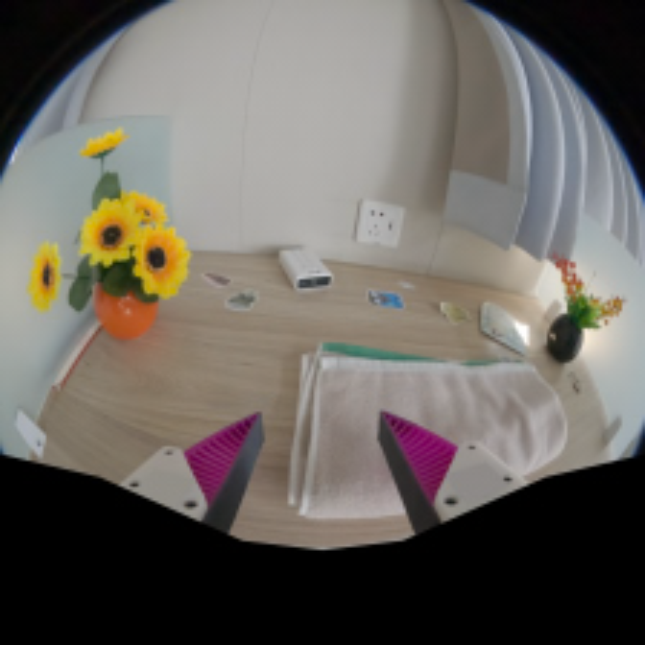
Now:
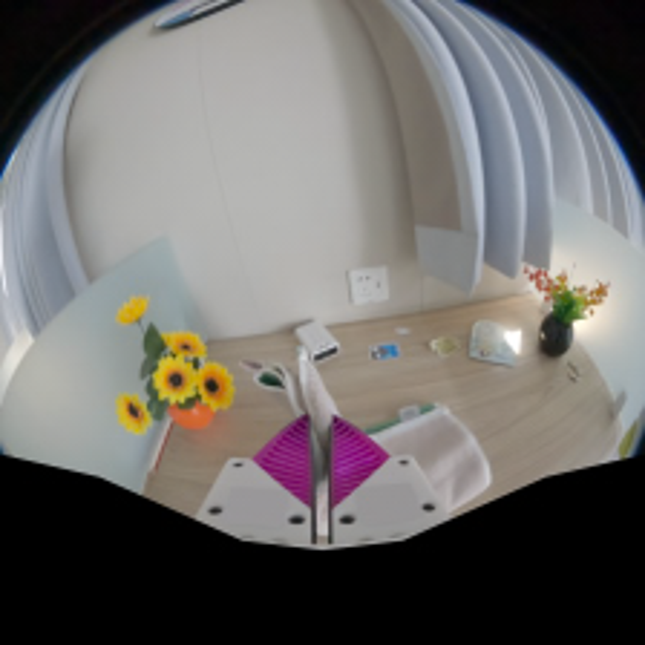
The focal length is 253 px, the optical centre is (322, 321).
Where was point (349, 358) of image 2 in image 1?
[342, 295]
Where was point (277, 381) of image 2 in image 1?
[244, 302]
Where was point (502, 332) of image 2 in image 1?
[512, 320]
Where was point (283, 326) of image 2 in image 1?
[267, 248]
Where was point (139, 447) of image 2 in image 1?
[51, 347]
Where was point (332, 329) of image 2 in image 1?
[325, 262]
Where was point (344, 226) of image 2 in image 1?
[373, 149]
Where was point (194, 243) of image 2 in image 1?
[198, 129]
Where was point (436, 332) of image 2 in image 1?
[444, 297]
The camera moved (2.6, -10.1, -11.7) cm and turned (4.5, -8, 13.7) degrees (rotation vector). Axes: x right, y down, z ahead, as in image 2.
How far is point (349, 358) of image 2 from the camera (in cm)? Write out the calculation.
Same point in image 1: (342, 295)
Lens distortion: small
Without the rotation = (342, 295) rotated by (-4.5, 8, -13.7) degrees = (373, 306)
Parallax in y = 306 − 358 = -52 px
Pixels from centre = 306 − 321 = -15 px
Depth = (focal length × move down − pixels from centre × move ahead) / parallax = (253 × (-10.1) − (-15) × (-11.7)) / (-52) = (-2555.3 − 175.5) / (-52) = -2730.8 / (-52) = 52.5 cm
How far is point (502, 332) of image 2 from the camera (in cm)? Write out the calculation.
Same point in image 1: (512, 320)
Lens distortion: too large to triangulate
Depth ≈ 49.1 cm
